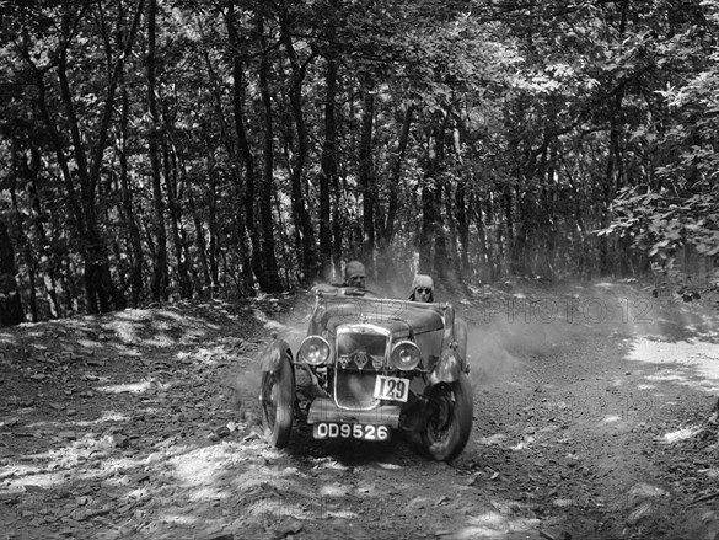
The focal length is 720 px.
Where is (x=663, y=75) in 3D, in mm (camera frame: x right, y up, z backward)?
(7253, 4640, -17194)

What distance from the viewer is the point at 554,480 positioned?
7.70 meters

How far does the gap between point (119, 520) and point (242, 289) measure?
21078 millimetres

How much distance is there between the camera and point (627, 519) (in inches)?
260

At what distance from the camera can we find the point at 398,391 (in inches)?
282

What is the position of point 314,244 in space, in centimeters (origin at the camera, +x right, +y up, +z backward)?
(-109, 62, -1719)

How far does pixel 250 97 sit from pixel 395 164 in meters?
5.62

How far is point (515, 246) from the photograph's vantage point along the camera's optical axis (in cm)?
2243

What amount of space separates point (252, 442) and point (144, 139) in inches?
613

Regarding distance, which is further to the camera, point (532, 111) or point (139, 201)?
point (139, 201)

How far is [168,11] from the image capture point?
20.2 meters

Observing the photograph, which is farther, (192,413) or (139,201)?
(139,201)

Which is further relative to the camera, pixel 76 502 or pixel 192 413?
pixel 192 413

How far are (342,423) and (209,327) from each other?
7302 mm

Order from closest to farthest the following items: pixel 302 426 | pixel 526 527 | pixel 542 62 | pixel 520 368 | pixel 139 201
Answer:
pixel 526 527
pixel 302 426
pixel 520 368
pixel 542 62
pixel 139 201

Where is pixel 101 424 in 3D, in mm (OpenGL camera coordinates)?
(-3145, -1887, -8763)

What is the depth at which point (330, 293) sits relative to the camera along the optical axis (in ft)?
28.5

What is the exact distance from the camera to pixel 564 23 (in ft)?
57.4

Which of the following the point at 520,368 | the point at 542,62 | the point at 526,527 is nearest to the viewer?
the point at 526,527

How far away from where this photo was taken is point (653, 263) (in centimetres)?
717

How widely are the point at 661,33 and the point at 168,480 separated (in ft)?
53.4

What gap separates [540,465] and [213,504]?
3888mm

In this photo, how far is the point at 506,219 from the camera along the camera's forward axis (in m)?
24.4
